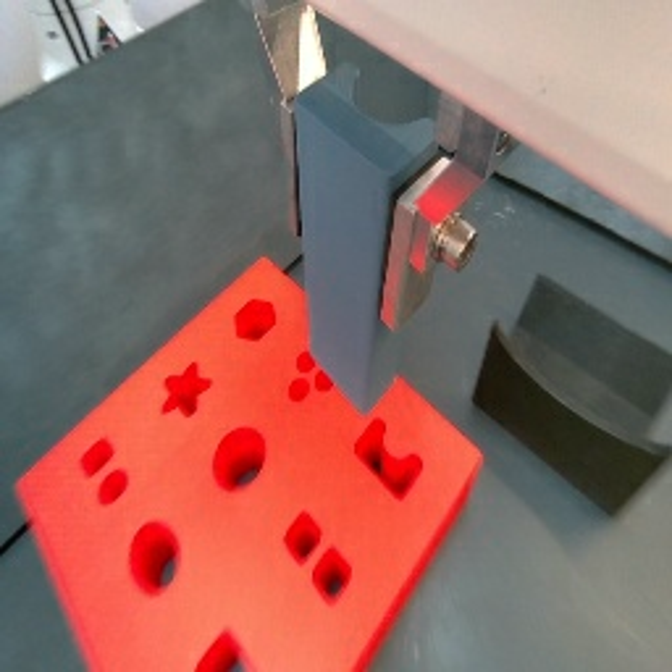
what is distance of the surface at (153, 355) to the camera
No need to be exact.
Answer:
13 in.
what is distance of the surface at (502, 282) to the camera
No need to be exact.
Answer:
16 in.
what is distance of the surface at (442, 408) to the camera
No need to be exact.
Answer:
14 in.
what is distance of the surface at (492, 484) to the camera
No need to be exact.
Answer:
12 in.
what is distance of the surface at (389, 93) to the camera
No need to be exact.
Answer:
20 in.
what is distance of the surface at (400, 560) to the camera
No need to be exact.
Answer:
10 in.
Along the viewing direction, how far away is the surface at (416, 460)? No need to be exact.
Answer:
11 in.
